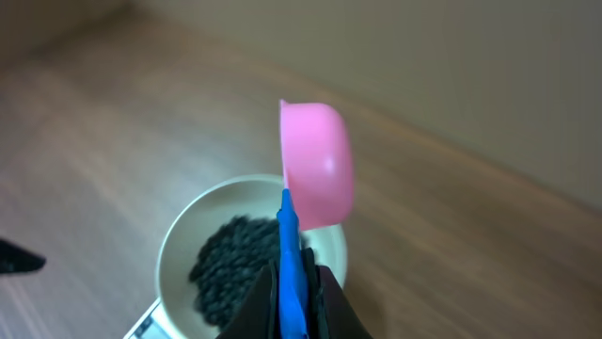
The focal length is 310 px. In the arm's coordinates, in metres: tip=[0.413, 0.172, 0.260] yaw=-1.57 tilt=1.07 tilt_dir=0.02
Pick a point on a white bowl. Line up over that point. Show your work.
White bowl: at (247, 194)
Spot straight below the gripper: (297, 280)
Error right in the image ~ -0.062 m
Error up in the image ~ 0.151 m
Image right, in the arm's axes = (cos(yaw), sin(yaw)) = (cos(-1.57), sin(-1.57)) = (0.001, -1.000)
Image up, in the arm's axes = (-sin(yaw), cos(yaw)) = (1.000, 0.001)
Move = error right * image right + error up * image up = -0.062 * (0.001, -1.000) + 0.151 * (1.000, 0.001) = (0.151, 0.062) m
Target = tip + move = (0.413, 0.172) + (0.151, 0.062) = (0.564, 0.234) m
Distance to move = sqrt(0.151**2 + 0.062**2) = 0.163 m
Already lined up (within 0.02 m)? 0.163 >= 0.02, so no
